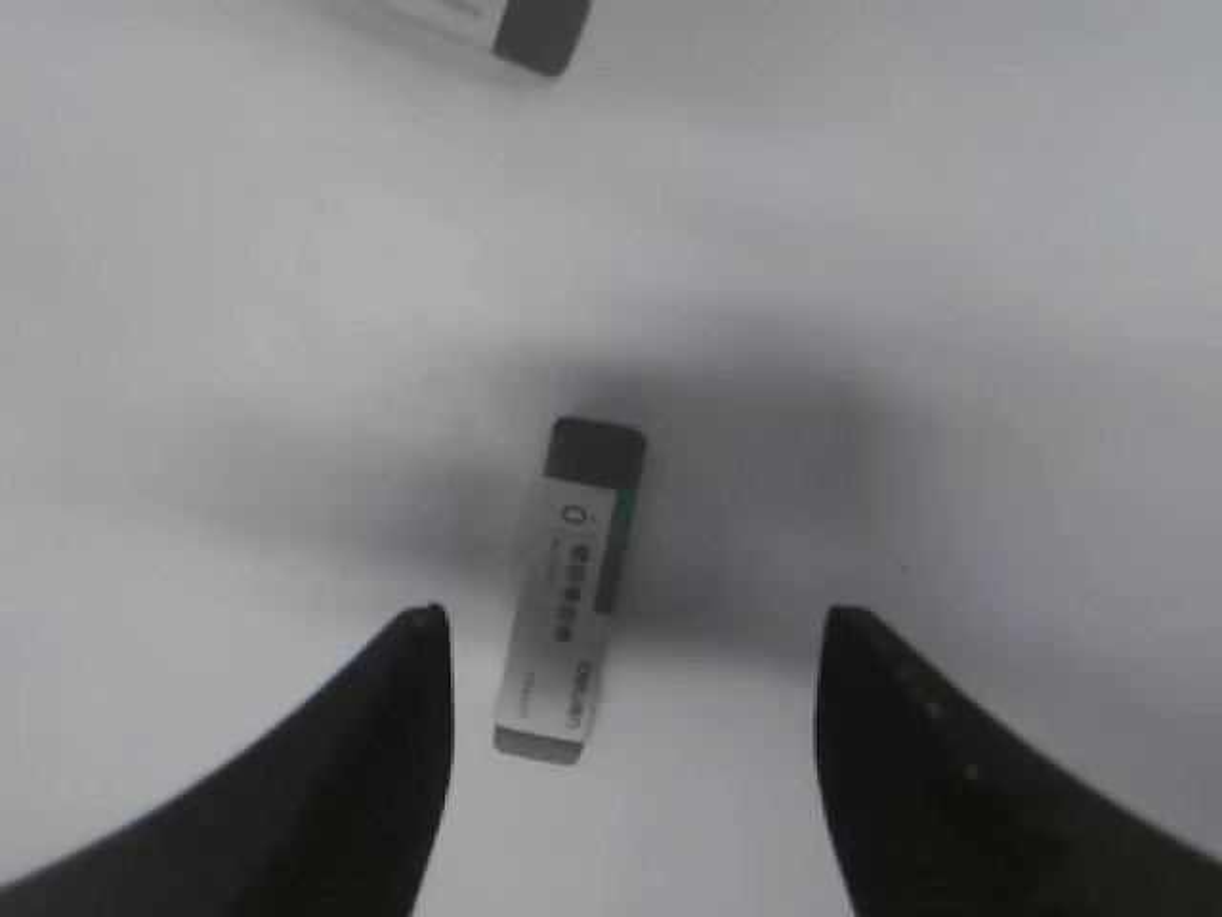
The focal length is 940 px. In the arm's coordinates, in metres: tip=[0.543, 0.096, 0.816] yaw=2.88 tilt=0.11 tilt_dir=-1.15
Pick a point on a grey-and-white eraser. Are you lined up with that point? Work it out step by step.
Grey-and-white eraser: pixel (531, 33)
Where the gripper would land: (642, 548)
Gap right in the image ≈ -0.018 m
Gap up in the image ≈ 0.079 m
Image right, in the arm's axes = (cos(yaw), sin(yaw)) = (cos(2.88), sin(2.88)) = (-0.966, 0.259)
Image up, in the arm's axes = (-sin(yaw), cos(yaw)) = (-0.259, -0.966)
Move = gap right * image right + gap up * image up = -0.018 * (-0.966, 0.259) + 0.079 * (-0.259, -0.966) = (-0.003, -0.081) m
New position = tip + move = (0.543, 0.096) + (-0.003, -0.081) = (0.540, 0.015) m
Distance to move = sqrt((-0.003)^2 + (-0.081)^2) = 0.081 m
Lined up (within 0.02 m)? 0.081 >= 0.02, so no
